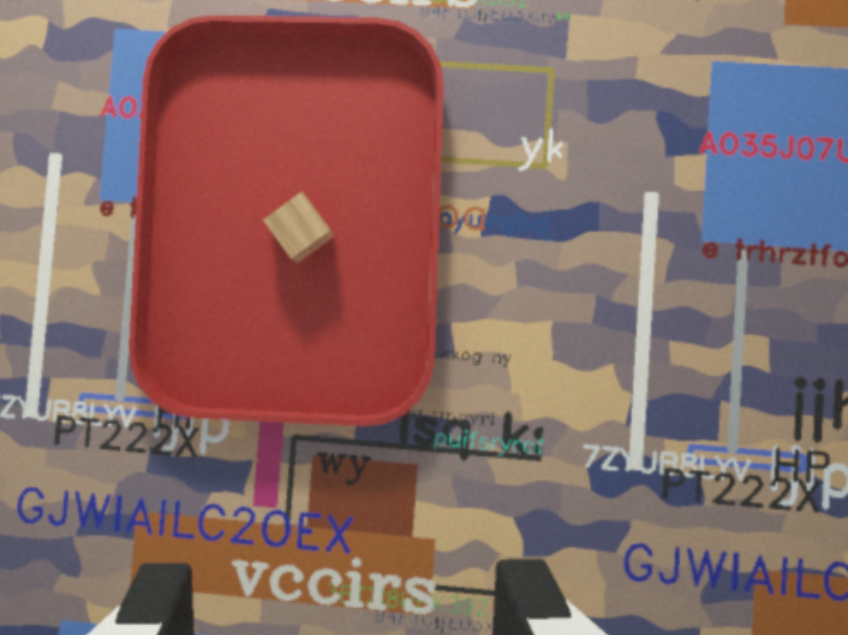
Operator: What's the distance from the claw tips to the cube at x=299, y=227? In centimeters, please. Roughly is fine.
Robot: That's about 30 centimeters.
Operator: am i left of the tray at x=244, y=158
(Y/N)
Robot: N
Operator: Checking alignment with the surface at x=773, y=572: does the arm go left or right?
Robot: Easy: right.
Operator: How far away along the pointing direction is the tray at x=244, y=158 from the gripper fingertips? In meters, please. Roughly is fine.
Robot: It's 0.34 meters.
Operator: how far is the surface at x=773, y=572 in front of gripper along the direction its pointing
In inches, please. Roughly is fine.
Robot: 10 inches from the fingertips.
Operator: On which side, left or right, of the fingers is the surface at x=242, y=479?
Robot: Easy: left.
